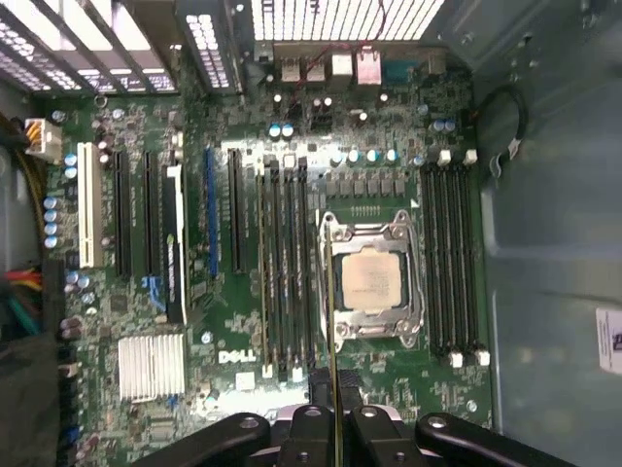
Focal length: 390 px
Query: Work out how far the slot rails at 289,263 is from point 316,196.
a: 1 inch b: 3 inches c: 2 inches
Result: c
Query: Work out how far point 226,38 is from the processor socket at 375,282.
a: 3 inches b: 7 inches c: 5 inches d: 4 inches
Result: b
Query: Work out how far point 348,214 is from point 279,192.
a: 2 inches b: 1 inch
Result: a
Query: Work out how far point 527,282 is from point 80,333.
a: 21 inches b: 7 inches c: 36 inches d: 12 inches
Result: d
